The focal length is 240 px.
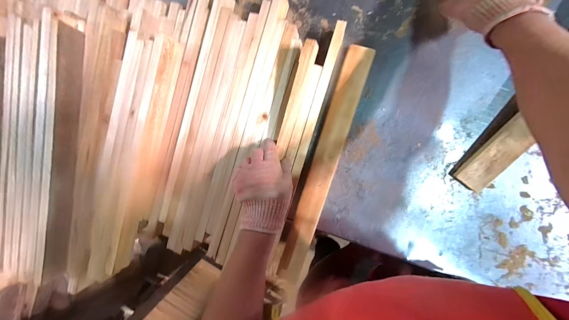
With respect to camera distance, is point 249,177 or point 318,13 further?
point 318,13

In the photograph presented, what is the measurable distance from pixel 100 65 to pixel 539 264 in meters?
0.939

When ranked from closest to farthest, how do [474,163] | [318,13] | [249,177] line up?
[249,177], [474,163], [318,13]

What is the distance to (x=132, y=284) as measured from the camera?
1.135 meters

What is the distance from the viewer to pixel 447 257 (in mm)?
483

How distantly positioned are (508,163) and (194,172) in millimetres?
596

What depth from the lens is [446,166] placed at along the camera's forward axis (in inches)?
18.62

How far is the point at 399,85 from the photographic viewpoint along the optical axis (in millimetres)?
475

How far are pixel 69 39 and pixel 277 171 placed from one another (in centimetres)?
46.5

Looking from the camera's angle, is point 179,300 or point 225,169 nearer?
point 225,169

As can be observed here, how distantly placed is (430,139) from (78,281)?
31.49 inches

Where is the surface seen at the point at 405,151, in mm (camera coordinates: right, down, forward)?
(245, -18, 484)

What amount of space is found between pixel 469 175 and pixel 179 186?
1.883 ft

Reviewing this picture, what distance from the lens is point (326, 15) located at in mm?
489

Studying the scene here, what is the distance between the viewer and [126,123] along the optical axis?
47.0cm

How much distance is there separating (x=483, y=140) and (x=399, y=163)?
15.2cm

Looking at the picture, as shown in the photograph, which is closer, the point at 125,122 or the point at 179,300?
the point at 125,122

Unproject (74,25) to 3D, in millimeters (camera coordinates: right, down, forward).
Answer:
(-405, -260, 462)

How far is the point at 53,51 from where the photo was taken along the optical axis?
1.416ft

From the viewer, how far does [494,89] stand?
0.450m

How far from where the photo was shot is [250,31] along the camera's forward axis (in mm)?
464

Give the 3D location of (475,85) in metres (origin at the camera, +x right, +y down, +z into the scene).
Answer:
(0.364, -0.143, 0.457)

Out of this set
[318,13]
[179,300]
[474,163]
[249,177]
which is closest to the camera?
[249,177]
